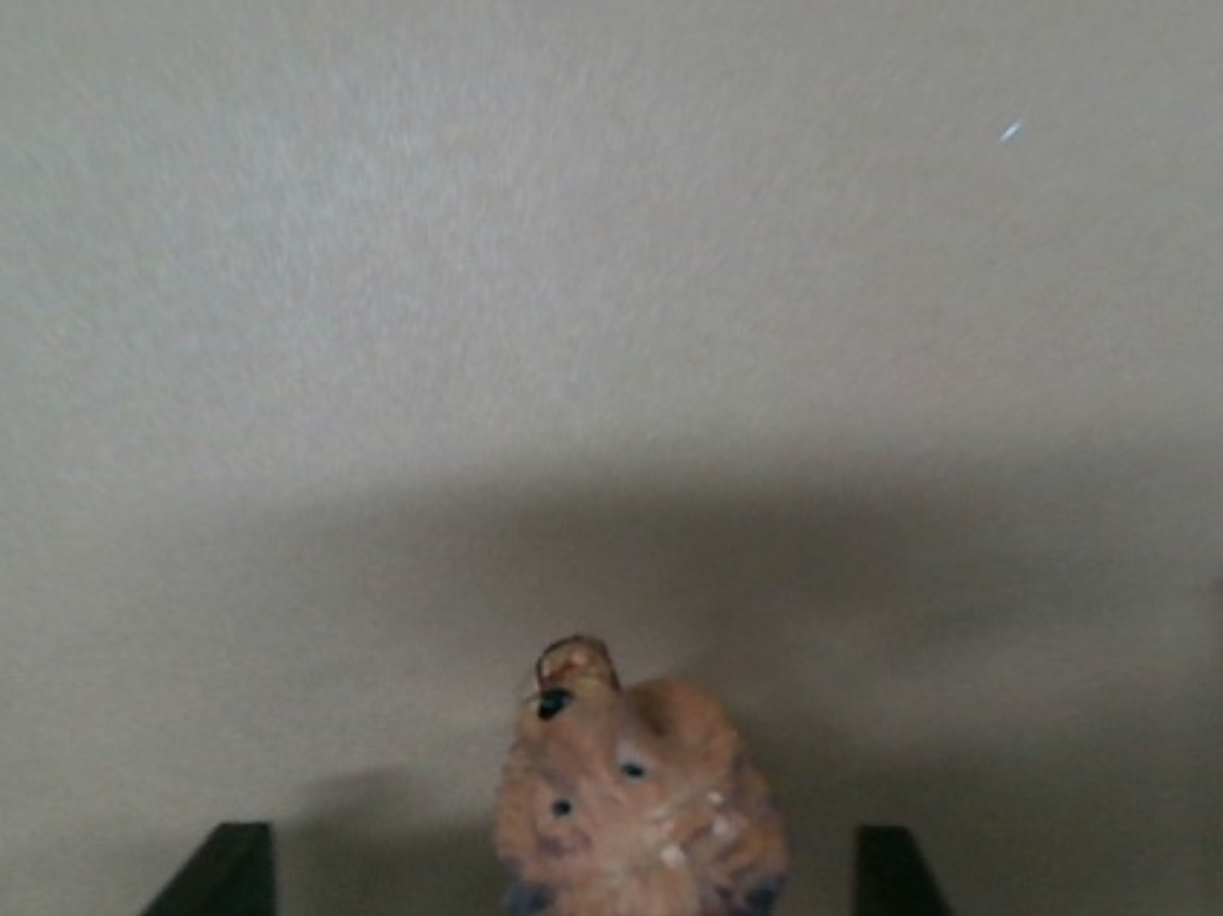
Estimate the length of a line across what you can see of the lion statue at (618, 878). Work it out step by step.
Real span ≈ 3.0 cm
Endpoints: (510, 878), (784, 878)
Apparent span = 784 − 510 = 274 px
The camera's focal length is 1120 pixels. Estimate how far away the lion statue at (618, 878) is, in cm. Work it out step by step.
Distance from the camera = focal length × real span / apparent span = 1120 × 3.0 / 274 = 12.3 cm
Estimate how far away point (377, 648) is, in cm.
18.0
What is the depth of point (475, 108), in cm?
17.6
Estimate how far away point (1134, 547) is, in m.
0.184
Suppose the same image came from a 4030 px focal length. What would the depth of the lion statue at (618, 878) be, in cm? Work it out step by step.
Distance from the camera = focal length × real span / apparent span = 4030 × 3.0 / 274 = 44.1 cm
